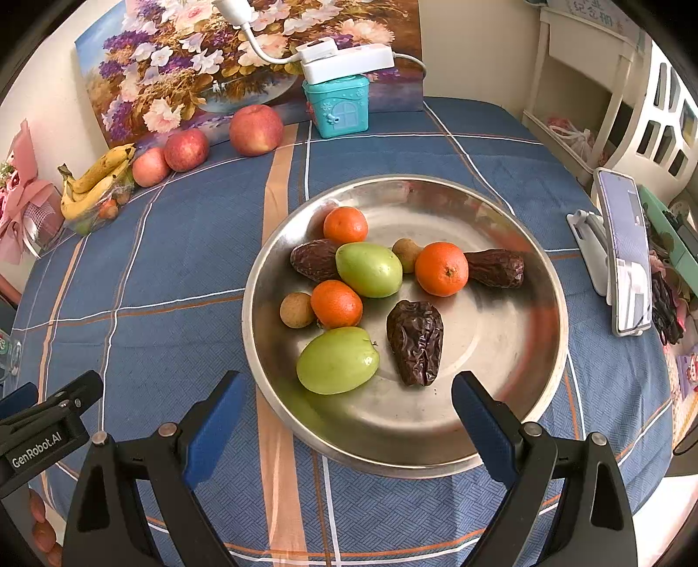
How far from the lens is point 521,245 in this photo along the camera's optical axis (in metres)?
0.184

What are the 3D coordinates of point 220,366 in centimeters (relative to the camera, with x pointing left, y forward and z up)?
(9.9, 18.7, -5.2)

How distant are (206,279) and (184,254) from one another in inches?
2.08

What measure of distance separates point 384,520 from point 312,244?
0.200 meters

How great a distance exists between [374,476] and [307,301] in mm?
127

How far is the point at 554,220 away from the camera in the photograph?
0.734ft

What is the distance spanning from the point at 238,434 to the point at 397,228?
0.695 ft

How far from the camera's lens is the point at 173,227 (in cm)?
26.7

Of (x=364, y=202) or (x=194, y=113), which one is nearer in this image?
(x=364, y=202)

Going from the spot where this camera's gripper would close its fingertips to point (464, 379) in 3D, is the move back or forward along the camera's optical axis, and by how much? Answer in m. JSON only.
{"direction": "back", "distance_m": 0.034}

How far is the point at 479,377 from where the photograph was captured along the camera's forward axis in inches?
6.53

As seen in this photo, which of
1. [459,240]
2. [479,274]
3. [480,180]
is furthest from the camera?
[480,180]

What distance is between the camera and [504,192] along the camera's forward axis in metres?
0.244

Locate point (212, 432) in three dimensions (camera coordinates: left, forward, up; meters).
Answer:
(0.045, 0.072, -0.044)

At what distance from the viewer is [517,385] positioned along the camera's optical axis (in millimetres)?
153

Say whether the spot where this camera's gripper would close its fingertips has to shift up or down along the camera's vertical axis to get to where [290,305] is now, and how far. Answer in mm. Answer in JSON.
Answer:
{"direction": "up", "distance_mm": 33}

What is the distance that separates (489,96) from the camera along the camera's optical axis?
370 millimetres

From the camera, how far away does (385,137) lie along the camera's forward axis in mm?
308

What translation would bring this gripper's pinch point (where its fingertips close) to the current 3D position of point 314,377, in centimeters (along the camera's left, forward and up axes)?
(2.1, 2.1, -0.9)

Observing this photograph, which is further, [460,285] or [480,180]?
[480,180]

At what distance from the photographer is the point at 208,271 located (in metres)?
0.231

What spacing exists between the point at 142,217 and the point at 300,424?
36.7 centimetres

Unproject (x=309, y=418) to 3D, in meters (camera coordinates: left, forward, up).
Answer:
(0.022, 0.143, -0.069)

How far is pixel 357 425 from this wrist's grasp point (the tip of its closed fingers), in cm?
5.1

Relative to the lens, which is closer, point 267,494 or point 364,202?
point 267,494

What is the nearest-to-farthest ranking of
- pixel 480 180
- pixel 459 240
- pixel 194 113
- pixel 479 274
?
pixel 479 274 → pixel 459 240 → pixel 480 180 → pixel 194 113

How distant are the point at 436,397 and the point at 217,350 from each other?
168 mm
